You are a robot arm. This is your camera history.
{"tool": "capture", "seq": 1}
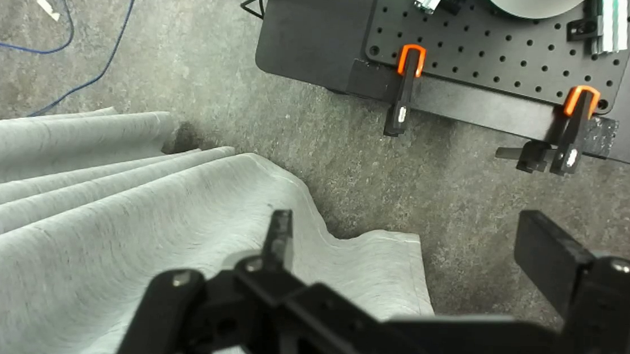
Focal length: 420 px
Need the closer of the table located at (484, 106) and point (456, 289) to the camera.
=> the table located at (484, 106)
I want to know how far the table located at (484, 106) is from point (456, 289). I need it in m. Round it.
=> approx. 1.1 m
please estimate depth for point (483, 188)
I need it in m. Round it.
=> approx. 1.4 m
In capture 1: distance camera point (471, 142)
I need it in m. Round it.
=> approx. 1.4 m
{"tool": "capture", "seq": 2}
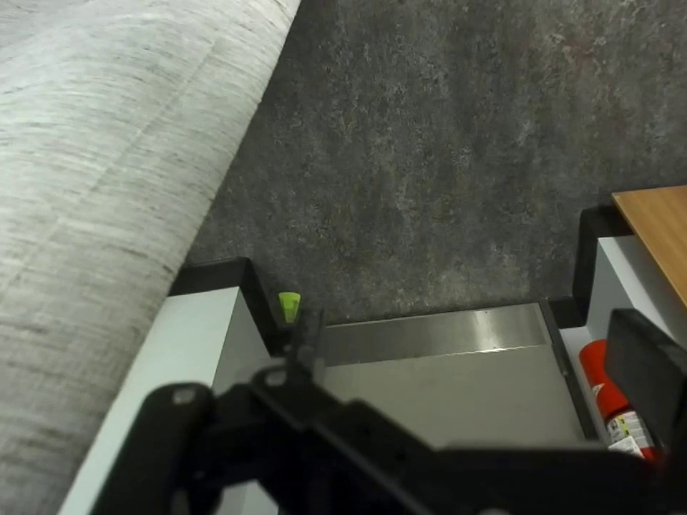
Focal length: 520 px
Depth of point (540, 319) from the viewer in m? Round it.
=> approx. 1.7 m
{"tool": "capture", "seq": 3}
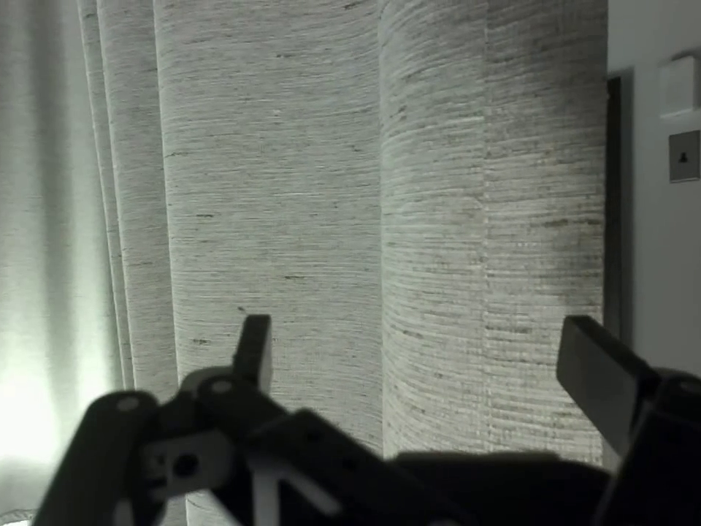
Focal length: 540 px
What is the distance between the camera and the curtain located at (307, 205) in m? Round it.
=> approx. 0.3 m
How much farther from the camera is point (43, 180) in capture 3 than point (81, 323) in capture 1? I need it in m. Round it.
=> 0.6 m
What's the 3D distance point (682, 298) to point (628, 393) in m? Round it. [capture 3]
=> approx. 1.2 m
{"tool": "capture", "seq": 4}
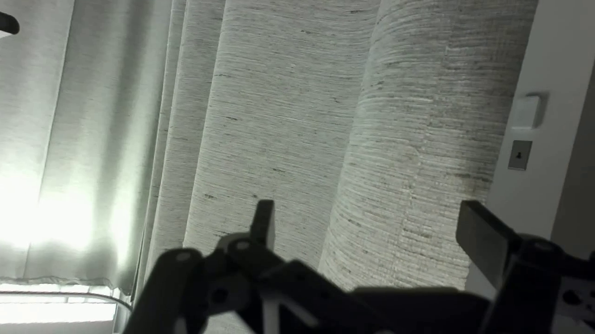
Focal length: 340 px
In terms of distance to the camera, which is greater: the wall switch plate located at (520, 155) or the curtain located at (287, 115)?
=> the wall switch plate
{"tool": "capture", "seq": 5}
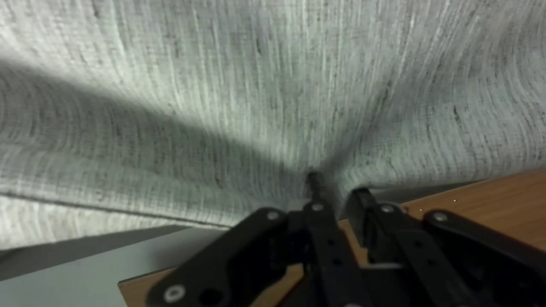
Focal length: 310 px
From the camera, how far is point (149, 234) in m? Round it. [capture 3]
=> approx. 0.4 m
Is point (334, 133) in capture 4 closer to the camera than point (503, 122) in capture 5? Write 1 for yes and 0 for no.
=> 0
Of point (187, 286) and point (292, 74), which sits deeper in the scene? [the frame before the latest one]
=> point (292, 74)
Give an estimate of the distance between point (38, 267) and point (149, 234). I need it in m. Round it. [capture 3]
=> approx. 0.8 m
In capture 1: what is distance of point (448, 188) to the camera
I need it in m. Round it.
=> approx. 1.4 m
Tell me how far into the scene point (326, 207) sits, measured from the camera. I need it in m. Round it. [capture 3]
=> approx. 0.3 m
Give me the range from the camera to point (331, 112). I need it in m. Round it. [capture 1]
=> approx. 1.4 m
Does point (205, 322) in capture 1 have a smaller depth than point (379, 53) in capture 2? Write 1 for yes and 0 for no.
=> 1
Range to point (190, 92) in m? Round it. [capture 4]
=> approx. 0.4 m
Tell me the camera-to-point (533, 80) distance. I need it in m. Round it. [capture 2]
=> approx. 1.3 m
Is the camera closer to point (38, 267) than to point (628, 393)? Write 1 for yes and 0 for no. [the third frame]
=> 0
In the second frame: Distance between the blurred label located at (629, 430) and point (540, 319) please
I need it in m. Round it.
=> approx. 0.6 m
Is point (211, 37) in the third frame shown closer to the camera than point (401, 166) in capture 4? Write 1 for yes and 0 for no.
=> 0
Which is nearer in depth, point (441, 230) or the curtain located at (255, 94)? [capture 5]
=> point (441, 230)
